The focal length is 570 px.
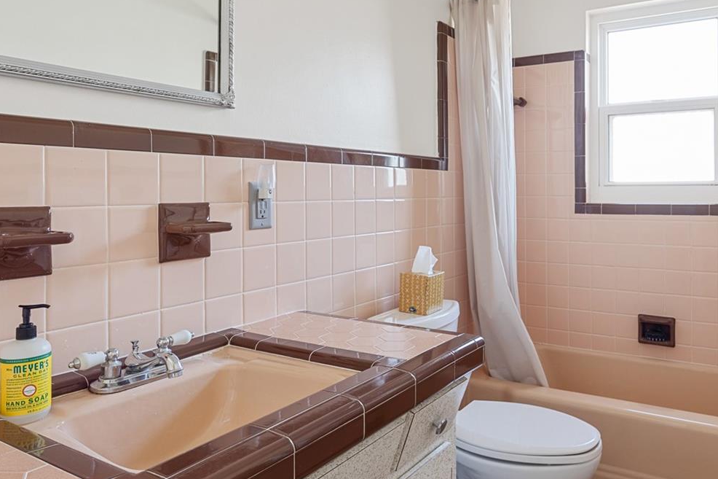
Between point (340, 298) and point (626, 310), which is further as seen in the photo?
point (626, 310)

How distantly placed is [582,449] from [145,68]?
154cm

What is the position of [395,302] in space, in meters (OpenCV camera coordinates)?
(0.14, 0.23, 2.14)

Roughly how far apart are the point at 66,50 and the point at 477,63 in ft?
5.33

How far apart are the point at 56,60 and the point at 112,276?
0.45 meters

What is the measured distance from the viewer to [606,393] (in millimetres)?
2698

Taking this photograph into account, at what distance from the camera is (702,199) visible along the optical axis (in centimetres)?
246

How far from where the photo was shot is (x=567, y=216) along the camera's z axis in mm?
2788

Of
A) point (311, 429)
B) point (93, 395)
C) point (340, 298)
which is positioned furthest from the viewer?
point (340, 298)

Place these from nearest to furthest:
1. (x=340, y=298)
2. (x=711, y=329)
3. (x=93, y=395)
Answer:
(x=93, y=395) → (x=340, y=298) → (x=711, y=329)

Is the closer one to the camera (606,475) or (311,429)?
(311,429)

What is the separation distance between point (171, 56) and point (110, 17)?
15 centimetres

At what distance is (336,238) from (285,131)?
0.39m

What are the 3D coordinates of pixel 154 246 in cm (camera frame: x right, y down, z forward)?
(-45, 1, 136)

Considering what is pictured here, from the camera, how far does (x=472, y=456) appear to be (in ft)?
5.77

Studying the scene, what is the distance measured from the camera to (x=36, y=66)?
3.77ft

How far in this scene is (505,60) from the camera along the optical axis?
2.38 m

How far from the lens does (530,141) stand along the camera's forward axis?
2880mm

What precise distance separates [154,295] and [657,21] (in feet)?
8.30

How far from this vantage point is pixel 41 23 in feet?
3.81

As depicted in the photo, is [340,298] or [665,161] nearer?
[340,298]

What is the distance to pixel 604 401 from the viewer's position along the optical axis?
215 centimetres

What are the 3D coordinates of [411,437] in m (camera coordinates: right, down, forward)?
(0.11, 0.39, 1.17)
